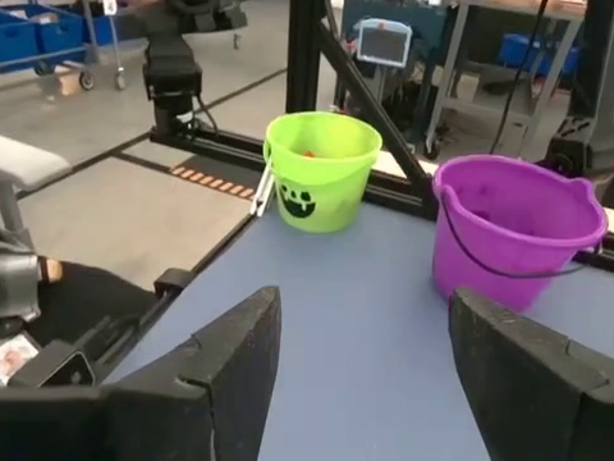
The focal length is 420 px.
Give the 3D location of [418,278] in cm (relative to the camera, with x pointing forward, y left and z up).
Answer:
(48.9, -13.4, -5.7)

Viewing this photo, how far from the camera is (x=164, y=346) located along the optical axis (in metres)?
0.39

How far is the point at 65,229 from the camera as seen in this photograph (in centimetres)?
186.4

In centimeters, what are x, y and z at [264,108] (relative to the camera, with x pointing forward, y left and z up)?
(316.4, 32.1, 92.7)

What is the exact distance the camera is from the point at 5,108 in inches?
113.38

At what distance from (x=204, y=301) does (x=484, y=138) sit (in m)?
3.00

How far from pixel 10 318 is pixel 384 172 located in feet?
2.02

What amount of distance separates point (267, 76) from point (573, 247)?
12.524 ft

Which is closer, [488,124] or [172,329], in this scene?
[172,329]

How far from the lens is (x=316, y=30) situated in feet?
1.70

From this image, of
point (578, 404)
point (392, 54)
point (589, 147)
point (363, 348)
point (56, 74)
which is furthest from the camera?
point (56, 74)

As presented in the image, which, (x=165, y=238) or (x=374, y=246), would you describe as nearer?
(x=374, y=246)

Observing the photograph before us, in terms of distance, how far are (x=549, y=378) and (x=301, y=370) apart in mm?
336

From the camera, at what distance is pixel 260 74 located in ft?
12.55

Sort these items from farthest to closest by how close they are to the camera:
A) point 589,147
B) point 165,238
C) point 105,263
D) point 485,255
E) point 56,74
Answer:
point 56,74, point 165,238, point 105,263, point 589,147, point 485,255

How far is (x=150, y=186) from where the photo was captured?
2.20 metres

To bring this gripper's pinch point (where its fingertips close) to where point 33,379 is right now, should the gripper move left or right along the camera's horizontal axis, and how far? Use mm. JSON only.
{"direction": "left", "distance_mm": 211}

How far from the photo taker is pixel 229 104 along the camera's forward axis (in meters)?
3.19

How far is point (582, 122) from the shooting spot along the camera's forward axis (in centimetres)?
46.2

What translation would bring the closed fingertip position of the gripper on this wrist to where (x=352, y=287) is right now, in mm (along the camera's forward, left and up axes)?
(362, -36, -46)

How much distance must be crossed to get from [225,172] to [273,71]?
79.01 inches

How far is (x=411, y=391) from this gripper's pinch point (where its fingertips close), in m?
0.30

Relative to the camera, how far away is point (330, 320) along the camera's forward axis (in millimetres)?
430

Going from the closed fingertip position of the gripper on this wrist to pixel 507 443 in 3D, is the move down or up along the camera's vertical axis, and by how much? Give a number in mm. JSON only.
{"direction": "down", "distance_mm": 21}

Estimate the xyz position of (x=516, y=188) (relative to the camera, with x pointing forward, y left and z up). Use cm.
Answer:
(46.9, -24.4, 4.8)

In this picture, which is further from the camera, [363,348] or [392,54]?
[392,54]

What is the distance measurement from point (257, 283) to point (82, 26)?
3467 millimetres
